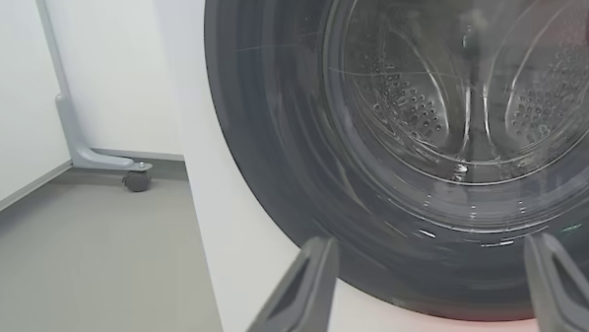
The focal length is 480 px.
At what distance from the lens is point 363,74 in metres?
0.455

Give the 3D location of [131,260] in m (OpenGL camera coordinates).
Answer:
(-0.290, -0.176, -0.991)

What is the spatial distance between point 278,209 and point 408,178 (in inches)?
5.18

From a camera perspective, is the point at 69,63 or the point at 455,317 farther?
the point at 69,63

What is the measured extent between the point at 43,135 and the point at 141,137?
7.89 inches

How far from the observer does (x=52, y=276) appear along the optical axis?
975 millimetres

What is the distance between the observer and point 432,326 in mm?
507

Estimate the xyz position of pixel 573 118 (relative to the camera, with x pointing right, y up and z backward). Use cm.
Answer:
(26.0, 4.4, -40.7)

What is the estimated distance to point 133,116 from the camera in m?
1.271

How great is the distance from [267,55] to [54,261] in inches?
30.23

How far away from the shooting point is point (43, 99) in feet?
4.108

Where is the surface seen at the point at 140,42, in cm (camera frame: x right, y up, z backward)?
(-32.6, 27.0, -116.9)

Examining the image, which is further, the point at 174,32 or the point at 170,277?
the point at 170,277

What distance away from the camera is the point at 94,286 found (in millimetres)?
931

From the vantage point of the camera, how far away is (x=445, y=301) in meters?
0.438

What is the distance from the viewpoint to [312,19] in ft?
1.368

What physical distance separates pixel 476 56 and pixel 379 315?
294mm

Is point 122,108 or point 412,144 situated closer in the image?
point 412,144

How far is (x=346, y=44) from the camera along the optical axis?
43.0 centimetres

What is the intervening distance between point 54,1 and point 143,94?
0.259 meters

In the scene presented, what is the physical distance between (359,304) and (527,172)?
0.229m
